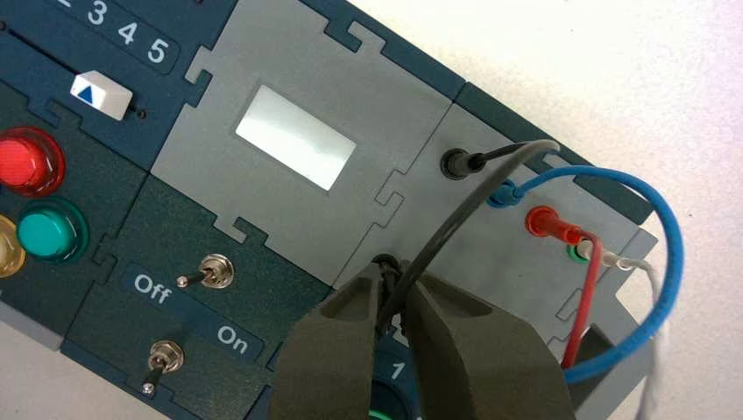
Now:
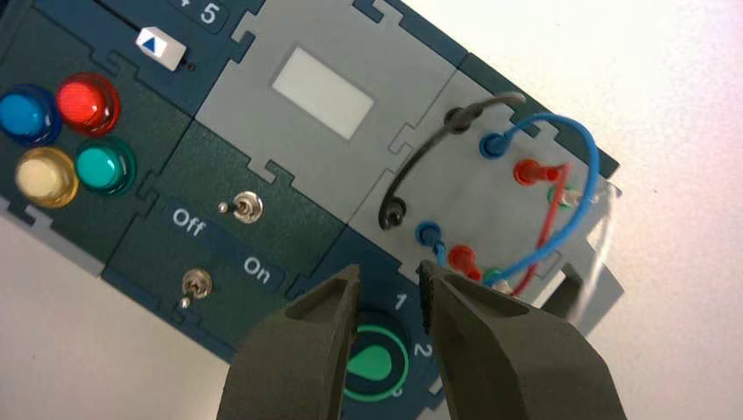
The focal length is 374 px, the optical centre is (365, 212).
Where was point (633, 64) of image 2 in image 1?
[662, 71]
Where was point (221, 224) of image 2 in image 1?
[188, 290]
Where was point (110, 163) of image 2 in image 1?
[57, 227]
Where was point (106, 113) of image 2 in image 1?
[49, 170]
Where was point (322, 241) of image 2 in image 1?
[305, 306]
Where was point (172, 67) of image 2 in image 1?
[118, 116]
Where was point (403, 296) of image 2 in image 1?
[400, 364]
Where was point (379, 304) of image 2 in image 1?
[378, 375]
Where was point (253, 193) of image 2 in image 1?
[222, 255]
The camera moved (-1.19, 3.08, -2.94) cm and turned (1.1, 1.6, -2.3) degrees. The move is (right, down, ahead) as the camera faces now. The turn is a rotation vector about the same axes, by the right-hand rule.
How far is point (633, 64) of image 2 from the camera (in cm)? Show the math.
Same point in image 1: (662, 71)
Lens distortion: small
Without the rotation = (662, 71) rotated by (-1.1, -1.6, 2.3) degrees = (649, 94)
Shift in y = 94 - 64 = 30 px
Pixels from centre = 94 - 212 = -118 px
Depth = (focal length * move down - pixels from centre * move ahead) / shift = (374 * 3.08 - (-118) * (-2.94)) / 30 = (1151.92 - 346.92) / 30 = 805 / 30 = 26.8 cm
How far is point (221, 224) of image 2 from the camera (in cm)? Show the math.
Same point in image 1: (188, 290)
Lens distortion: small
Without the rotation = (188, 290) rotated by (-1.1, -1.6, 2.3) degrees = (171, 291)
Shift in y = 291 - 224 = 67 px
Pixels from centre = 291 - 212 = 79 px
Depth = (focal length * move down - pixels from centre * move ahead) / shift = (374 * 3.08 - 79 * (-2.94)) / 67 = (1151.92 - (-232.26)) / 67 = 1384.18 / 67 = 20.7 cm
